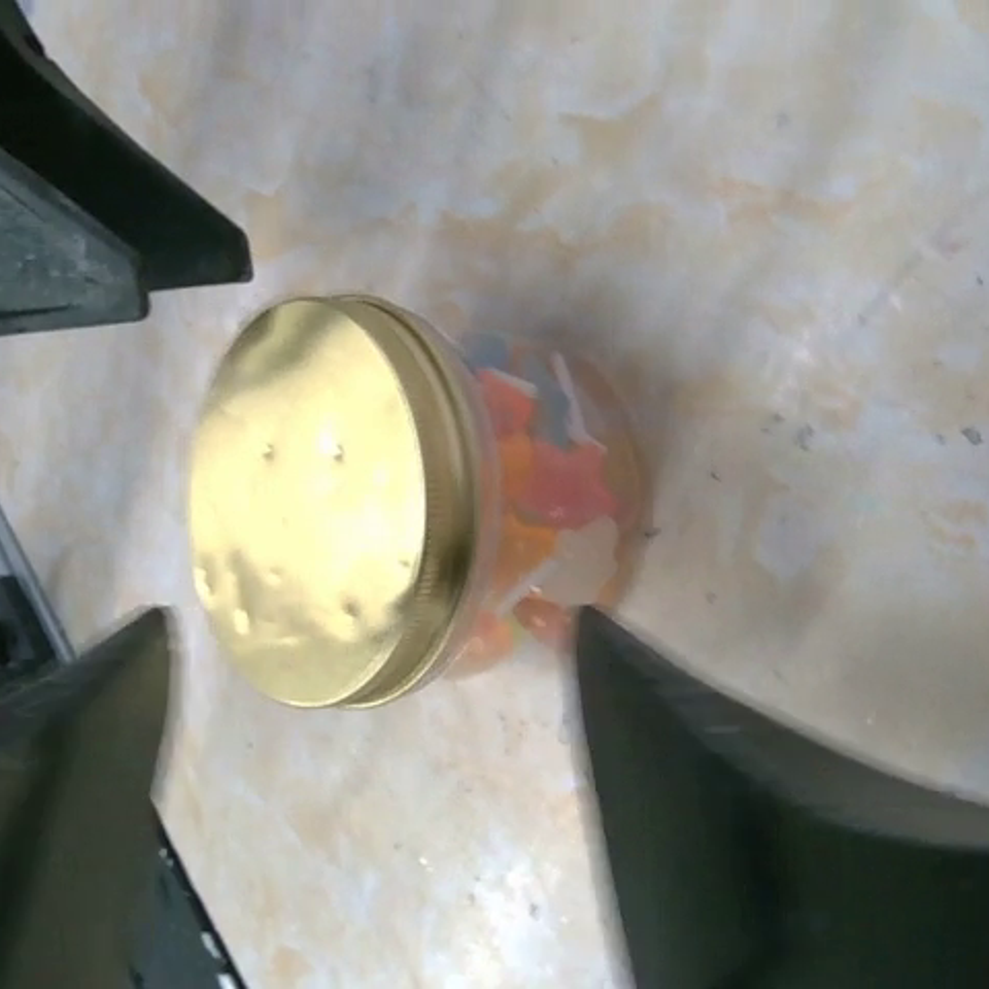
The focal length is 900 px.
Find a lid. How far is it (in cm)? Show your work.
Location: (334, 472)
Endpoints: (332, 299), (332, 703)
Span in pixels = 703 − 299 = 404 px
Actual span ≈ 7.6 cm
Distance = focal length × actual span ÷ span in pixels = 900 × 7.6 ÷ 404 = 16.9 cm
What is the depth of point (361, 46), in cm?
27.5
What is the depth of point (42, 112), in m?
0.218
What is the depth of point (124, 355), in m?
0.411
